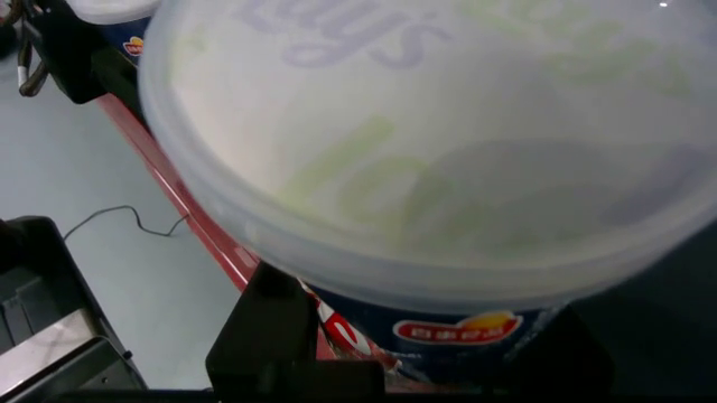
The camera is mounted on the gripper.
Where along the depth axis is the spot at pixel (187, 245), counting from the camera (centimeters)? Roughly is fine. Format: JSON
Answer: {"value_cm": 139}
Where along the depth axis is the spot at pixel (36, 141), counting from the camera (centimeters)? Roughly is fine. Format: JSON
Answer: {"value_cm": 166}
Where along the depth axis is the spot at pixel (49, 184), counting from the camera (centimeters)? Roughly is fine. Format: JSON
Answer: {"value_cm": 155}
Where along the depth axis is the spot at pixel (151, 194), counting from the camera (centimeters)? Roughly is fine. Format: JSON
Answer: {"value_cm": 151}
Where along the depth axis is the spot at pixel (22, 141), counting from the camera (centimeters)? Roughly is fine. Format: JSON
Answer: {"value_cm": 165}
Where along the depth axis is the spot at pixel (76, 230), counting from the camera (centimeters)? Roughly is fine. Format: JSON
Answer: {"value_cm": 145}
